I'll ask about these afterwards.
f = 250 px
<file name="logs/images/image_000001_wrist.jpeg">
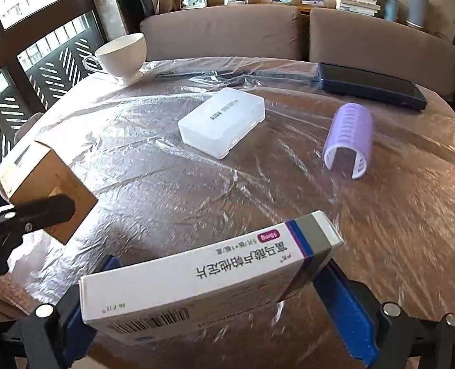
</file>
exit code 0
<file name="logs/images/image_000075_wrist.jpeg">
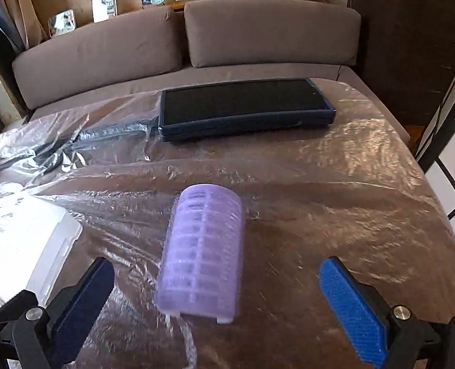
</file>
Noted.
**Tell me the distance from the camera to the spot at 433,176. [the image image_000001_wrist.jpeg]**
Roughly 18.8cm.

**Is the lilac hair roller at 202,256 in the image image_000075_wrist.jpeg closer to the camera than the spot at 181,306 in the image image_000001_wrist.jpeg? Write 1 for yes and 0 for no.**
0

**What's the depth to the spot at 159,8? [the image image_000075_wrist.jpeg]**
Roughly 93.4cm.

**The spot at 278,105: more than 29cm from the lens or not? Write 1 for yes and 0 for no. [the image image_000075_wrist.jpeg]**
0

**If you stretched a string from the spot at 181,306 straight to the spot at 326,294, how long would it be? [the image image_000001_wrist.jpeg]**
Roughly 6.3cm.

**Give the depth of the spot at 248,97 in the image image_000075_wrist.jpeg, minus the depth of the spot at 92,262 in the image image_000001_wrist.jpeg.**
3.5cm.

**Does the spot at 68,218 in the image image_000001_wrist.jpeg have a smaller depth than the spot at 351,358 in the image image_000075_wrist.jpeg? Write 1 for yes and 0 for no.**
0

